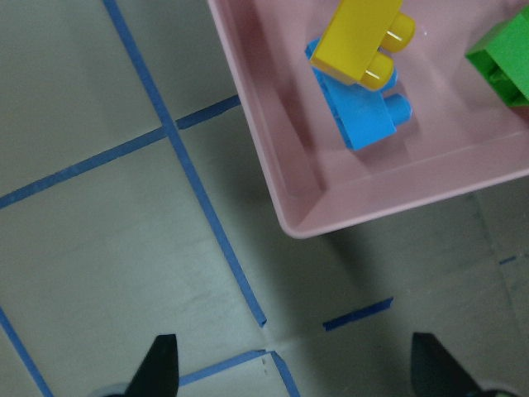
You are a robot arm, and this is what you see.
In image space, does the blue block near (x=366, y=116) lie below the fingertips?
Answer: No
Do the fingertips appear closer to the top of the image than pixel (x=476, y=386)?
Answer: Yes
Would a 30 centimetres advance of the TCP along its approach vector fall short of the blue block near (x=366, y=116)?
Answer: No
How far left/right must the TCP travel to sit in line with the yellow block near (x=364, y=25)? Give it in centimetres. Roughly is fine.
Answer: 6 centimetres to the right
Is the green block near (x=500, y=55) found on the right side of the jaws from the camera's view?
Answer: Yes
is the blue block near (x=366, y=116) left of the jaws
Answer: No
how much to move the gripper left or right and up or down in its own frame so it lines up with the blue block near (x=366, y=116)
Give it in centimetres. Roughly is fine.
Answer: 7 centimetres to the right; 11 centimetres up
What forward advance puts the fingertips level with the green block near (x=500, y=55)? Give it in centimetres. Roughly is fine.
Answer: 16 centimetres
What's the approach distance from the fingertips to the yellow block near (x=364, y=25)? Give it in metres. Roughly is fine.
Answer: 0.14 metres
